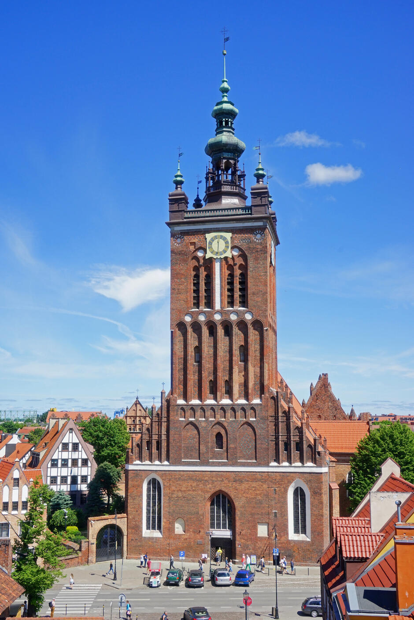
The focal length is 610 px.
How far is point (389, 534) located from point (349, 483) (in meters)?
39.2

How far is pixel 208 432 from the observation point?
48281 millimetres

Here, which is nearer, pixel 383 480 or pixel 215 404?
pixel 383 480

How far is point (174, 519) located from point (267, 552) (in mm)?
7518

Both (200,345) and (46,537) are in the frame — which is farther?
(200,345)

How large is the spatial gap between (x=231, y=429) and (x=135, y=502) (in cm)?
953

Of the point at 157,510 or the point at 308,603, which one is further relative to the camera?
the point at 157,510

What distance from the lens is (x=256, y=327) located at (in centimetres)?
4928

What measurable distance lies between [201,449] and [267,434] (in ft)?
17.6

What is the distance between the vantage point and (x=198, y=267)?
5128cm

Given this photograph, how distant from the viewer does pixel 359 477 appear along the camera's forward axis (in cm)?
5038

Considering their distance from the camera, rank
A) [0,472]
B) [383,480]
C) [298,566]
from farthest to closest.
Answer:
[0,472]
[298,566]
[383,480]

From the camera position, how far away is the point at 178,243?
51.8 meters

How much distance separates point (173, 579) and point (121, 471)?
2680 cm

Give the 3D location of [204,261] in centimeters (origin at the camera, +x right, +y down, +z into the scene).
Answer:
(-20, -404, 5116)

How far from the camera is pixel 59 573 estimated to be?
30016 mm

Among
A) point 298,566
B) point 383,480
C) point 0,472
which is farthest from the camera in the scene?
point 0,472

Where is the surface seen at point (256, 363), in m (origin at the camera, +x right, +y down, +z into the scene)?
(3.95, 4.25, 48.81)

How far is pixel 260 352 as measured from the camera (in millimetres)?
48938

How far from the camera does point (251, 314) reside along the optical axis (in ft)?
162

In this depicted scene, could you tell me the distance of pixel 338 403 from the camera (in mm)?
69125

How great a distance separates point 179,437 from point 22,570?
21.5 metres

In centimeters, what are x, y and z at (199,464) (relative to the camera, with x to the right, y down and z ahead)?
(-60, 1206, 4794)
